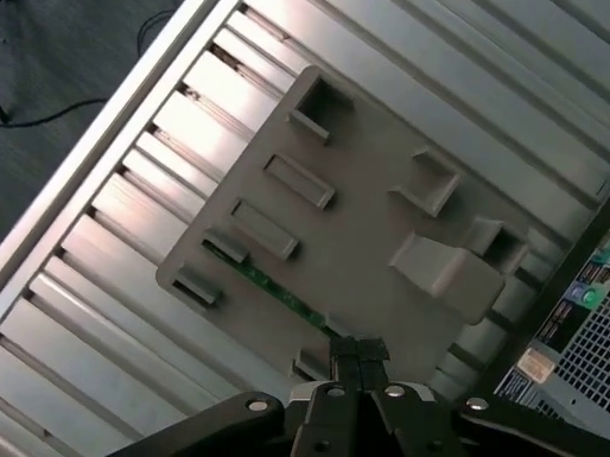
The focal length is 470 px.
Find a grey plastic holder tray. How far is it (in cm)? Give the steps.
Position in the image: (335, 184)
Edges: (233, 167), (459, 331)
Span in pixels = √((459 - 233)² + (331 - 167)²) = 279 px
True span ≈ 21.6 cm
Depth = focal length · true span / span in pixels = 470 · 21.6 / 279 = 36.4 cm
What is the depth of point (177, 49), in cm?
37.3
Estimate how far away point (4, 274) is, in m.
0.360
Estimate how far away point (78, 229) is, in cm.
36.3
